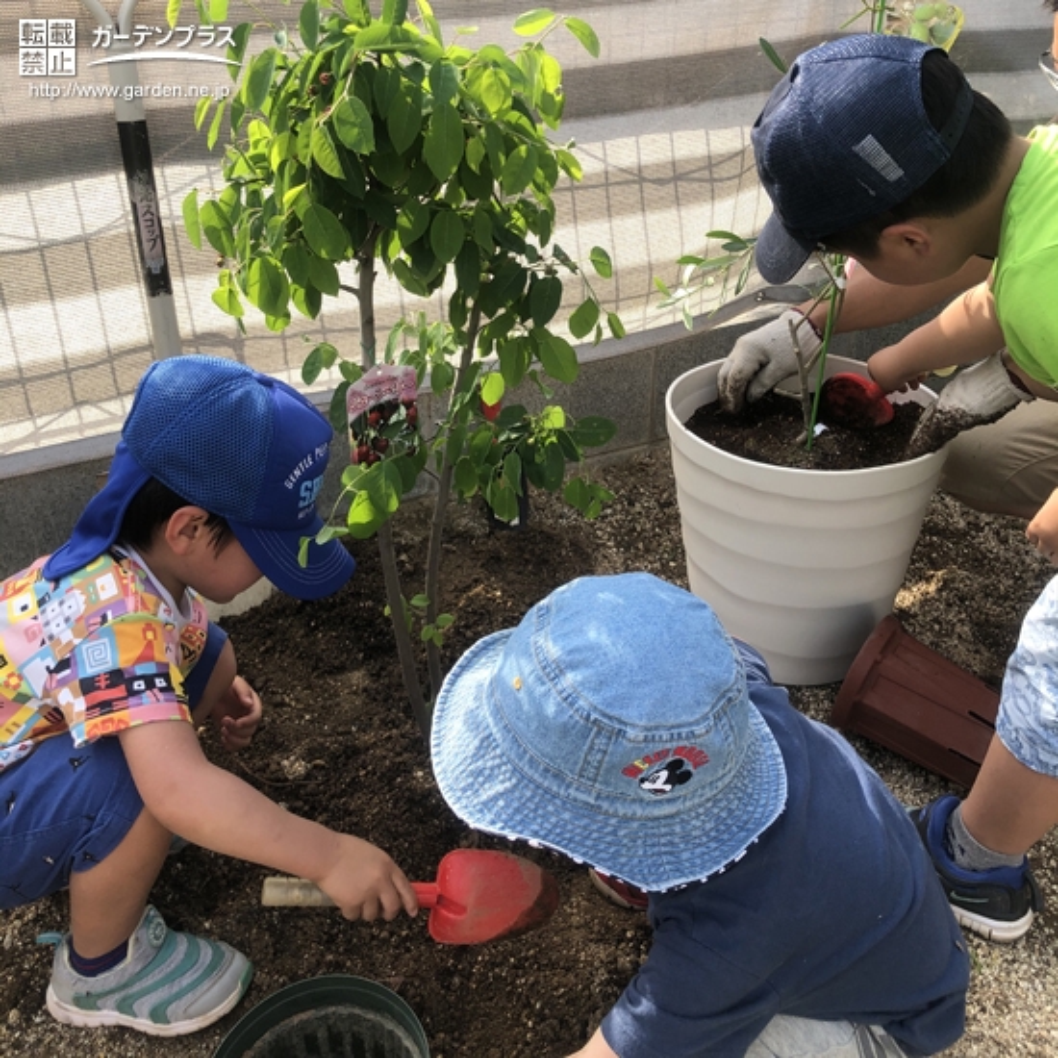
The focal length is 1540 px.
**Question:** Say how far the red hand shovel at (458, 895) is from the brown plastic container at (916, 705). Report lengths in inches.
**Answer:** 22.8 inches

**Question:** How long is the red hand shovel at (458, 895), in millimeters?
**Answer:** 242 millimeters

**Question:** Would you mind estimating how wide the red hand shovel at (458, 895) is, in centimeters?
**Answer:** 7.6 centimeters

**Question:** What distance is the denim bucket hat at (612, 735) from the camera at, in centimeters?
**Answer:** 103.2 centimeters

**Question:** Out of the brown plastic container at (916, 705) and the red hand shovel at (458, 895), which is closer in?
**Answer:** The red hand shovel

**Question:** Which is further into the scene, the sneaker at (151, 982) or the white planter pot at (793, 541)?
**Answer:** The white planter pot

